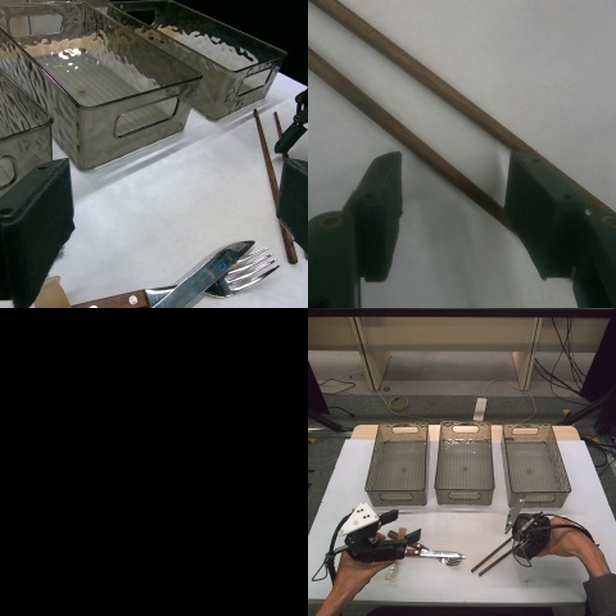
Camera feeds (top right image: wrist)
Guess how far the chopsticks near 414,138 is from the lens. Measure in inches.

4.4 in

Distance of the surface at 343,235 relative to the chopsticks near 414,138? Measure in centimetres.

5.9 cm

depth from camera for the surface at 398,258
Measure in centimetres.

11.4 cm

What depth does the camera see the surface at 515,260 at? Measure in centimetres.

12.3 cm

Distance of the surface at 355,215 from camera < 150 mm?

yes

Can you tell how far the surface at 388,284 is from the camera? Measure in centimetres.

11.4 cm

